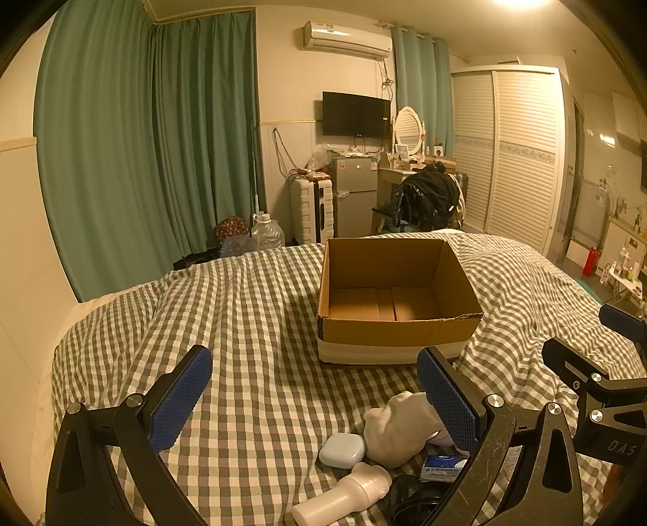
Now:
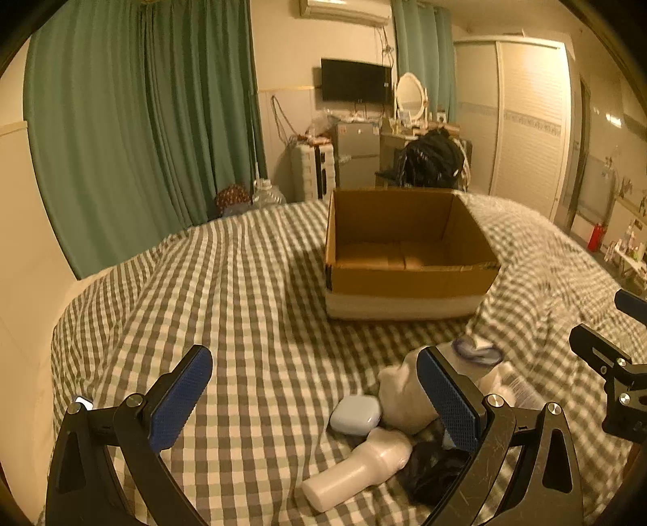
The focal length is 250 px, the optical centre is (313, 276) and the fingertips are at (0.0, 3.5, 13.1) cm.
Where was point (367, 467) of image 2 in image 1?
[350, 496]
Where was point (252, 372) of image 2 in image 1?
[249, 411]
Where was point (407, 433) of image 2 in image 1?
[387, 467]
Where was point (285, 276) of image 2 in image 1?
[281, 321]
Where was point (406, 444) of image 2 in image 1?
[387, 477]
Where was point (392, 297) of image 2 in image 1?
[379, 346]
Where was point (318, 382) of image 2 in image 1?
[309, 422]
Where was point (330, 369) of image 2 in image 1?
[321, 409]
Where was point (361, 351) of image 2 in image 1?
[350, 393]
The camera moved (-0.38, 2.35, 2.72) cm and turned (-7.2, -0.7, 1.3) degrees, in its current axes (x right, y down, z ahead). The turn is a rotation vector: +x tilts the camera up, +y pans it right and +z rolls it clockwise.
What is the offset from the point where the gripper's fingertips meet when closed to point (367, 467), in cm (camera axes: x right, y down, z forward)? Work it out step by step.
Match in image 1: (350, 496)
Lens distortion: too large to triangulate
Estimated depth ~ 15.6 cm
Right of the camera ~ 4.4 cm
Down from the camera ~ 15.5 cm
Offset = (right, down, depth) - fingertips = (4.4, 15.5, 15.6) - (0.0, 3.5, 13.1) = (4.4, 12.0, 2.5) cm
Between the fingers? no
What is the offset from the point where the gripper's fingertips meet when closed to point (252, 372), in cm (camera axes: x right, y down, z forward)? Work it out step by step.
Match in image 1: (249, 411)
Lens distortion: too large to triangulate
Estimated depth ~ 22.2 cm
Right of the camera ~ -5.9 cm
Down from the camera ~ 9.2 cm
Offset = (right, down, depth) - fingertips = (-5.9, 9.2, 22.2) - (0.0, 3.5, 13.1) = (-5.9, 5.7, 9.1) cm
Between the fingers? no
